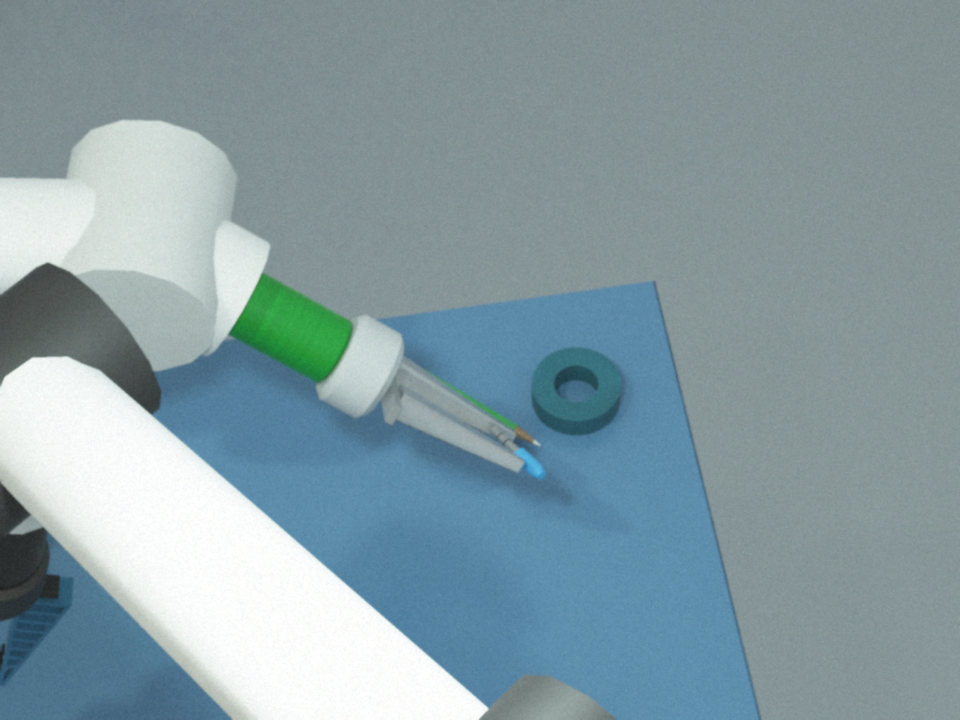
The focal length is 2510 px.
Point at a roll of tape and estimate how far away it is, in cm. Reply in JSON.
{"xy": [576, 412], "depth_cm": 179.6}
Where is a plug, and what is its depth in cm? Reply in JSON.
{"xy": [528, 460], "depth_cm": 164.8}
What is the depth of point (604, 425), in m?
1.809
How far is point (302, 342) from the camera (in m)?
1.598
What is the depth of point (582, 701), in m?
0.960
